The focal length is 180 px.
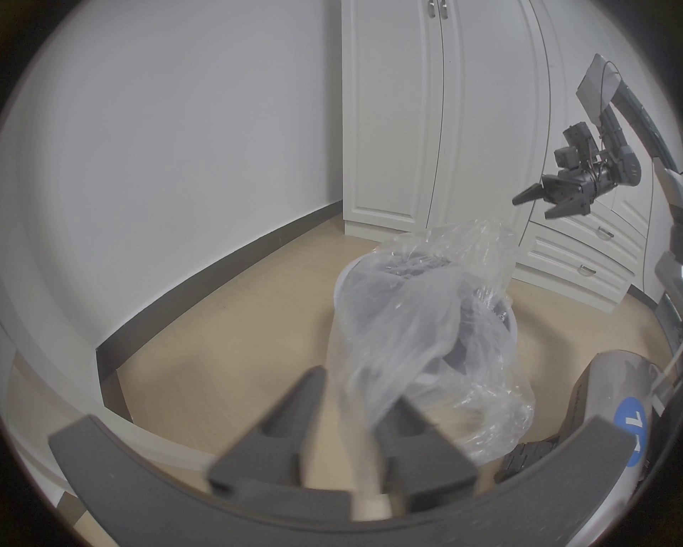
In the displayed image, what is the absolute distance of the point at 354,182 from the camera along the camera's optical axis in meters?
0.771

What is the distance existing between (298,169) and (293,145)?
11.6 centimetres

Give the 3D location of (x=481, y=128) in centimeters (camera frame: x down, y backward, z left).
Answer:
(-50.2, -42.8, -48.7)

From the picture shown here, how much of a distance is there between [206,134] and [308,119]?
0.532 m

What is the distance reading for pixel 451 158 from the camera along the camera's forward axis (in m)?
0.536

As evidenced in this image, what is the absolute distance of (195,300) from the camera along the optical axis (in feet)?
1.710

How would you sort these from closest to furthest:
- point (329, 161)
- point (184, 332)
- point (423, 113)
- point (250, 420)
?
point (250, 420), point (184, 332), point (423, 113), point (329, 161)

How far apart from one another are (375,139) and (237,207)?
593 mm

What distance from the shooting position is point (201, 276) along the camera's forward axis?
0.526 m

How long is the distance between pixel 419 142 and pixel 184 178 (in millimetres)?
789

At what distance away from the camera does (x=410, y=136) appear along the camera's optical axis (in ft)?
1.853

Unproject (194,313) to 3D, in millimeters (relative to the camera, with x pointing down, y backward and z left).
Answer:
(127, -492, 469)

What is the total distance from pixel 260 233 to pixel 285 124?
481mm

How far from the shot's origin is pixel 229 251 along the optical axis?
61.5cm

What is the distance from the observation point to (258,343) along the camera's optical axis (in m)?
0.424

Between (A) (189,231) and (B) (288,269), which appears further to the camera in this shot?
(B) (288,269)

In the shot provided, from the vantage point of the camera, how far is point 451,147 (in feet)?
1.694

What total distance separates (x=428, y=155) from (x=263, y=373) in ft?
2.800

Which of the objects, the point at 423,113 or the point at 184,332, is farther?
the point at 423,113

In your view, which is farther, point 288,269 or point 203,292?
point 288,269

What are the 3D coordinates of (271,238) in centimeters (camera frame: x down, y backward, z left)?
(-16.0, -78.0, 30.4)

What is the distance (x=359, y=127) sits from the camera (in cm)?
62.7

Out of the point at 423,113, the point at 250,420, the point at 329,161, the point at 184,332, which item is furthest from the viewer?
the point at 329,161
